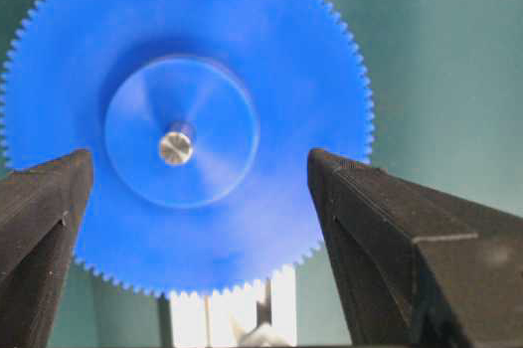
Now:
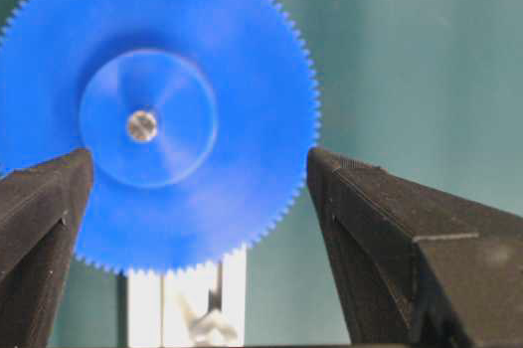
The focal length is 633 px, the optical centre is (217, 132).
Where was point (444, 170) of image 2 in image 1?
[508, 160]
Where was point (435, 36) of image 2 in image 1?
[495, 12]
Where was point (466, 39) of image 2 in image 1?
out of view
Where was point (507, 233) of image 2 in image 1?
on the gripper
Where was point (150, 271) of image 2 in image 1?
[193, 294]
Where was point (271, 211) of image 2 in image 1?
hidden
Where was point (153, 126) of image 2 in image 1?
[188, 146]
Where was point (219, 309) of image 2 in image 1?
[269, 323]
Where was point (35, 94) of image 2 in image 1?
[54, 113]
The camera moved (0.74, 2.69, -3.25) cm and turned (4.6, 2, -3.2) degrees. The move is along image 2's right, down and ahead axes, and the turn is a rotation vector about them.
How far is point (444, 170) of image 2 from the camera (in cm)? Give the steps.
Same point in image 1: (508, 160)
Lens distortion: small
Without the rotation = (508, 160) rotated by (-4.6, -2, 3.2) degrees = (480, 226)
Shift in y = 226 − 170 = 56 px
Pixels from centre = 226 − 132 = 94 px
Depth = (focal length × move down − pixels from centre × move ahead) / shift = (633 × 2.69 − 94 × (-3.25)) / 56 = (1702.77 − (-305.5)) / 56 = 2008.27 / 56 = 35.9 cm
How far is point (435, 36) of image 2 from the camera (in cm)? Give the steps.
Same point in image 1: (495, 12)
Lens distortion: small
Without the rotation = (495, 12) rotated by (-4.6, -2, 3.2) degrees = (471, 80)
Shift in y = 80 − 36 = 44 px
Pixels from centre = 80 − 132 = -52 px
Depth = (focal length × move down − pixels from centre × move ahead) / shift = (633 × 2.69 − (-52) × (-3.25)) / 44 = (1702.77 − 169) / 44 = 1533.77 / 44 = 34.9 cm
